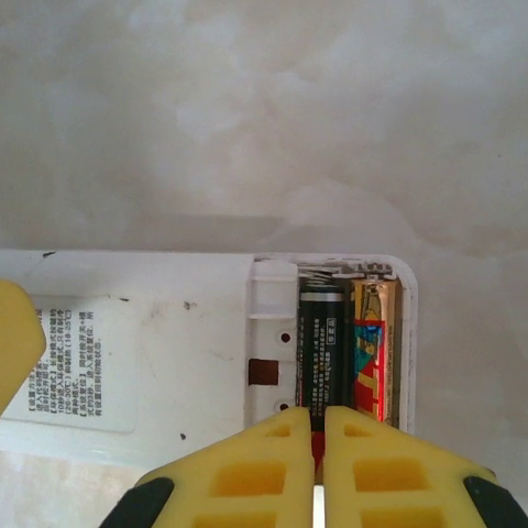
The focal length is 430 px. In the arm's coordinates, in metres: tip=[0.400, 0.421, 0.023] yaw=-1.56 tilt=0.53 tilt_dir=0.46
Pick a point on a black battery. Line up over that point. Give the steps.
Black battery: at (321, 301)
Going straight down, the gripper lands at: (332, 412)
Gap right in the picture ≈ 0.001 m
Gap up in the picture ≈ 0.028 m
Picture right, in the arm's axes = (cos(yaw), sin(yaw)) = (cos(-1.56), sin(-1.56)) = (0.011, -1.000)
Picture up, in the arm's axes = (-sin(yaw), cos(yaw)) = (1.000, 0.011)
Move = gap right × picture right + gap up × picture up = 0.001 × (0.011, -1.000) + 0.028 × (1.000, 0.011) = (0.028, -0.001) m
Goal = tip + move = (0.400, 0.421) + (0.028, -0.001) = (0.428, 0.420) m
Length of the move = √(0.028² + (-0.001)²) = 0.028 m
Lined up before the move (within 0.02 m)? 0.028 ≥ 0.02, so no
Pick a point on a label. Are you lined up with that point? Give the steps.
Label: at (79, 385)
Going straight down, the gripper lands at: (332, 412)
Gap right in the picture ≈ -0.058 m
Gap up in the picture ≈ 0.008 m
Picture right, in the arm's axes = (cos(yaw), sin(yaw)) = (cos(-1.56), sin(-1.56)) = (0.011, -1.000)
Picture up, in the arm's axes = (-sin(yaw), cos(yaw)) = (1.000, 0.011)
Move = gap right × picture right + gap up × picture up = -0.058 × (0.011, -1.000) + 0.008 × (1.000, 0.011) = (0.007, 0.058) m
Goal = tip + move = (0.400, 0.421) + (0.007, 0.058) = (0.407, 0.479) m
Length of the move = √(0.007² + 0.058²) = 0.058 m
Lined up (within 0.02 m)? 0.058 ≥ 0.02, so no
